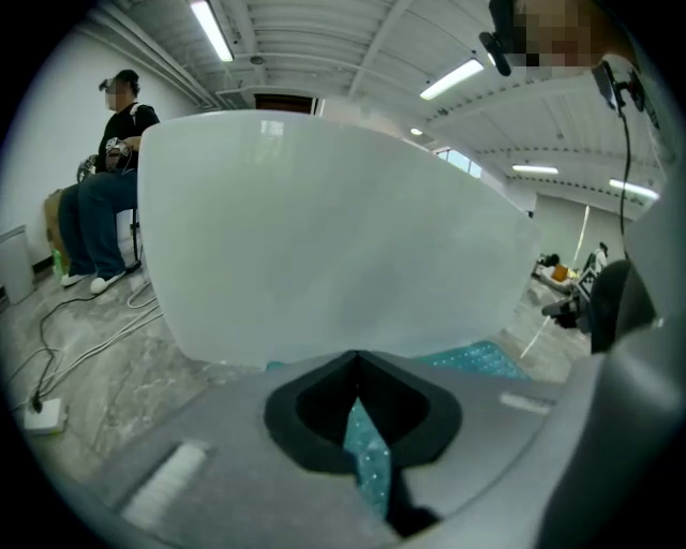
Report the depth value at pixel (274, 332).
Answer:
Approximately 40.0 centimeters
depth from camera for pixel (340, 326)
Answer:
Approximately 43.4 centimeters
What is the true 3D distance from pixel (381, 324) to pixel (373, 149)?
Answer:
Approximately 44.7 centimeters
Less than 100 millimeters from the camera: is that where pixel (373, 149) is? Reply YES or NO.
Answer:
NO
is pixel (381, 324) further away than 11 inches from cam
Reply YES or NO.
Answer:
YES
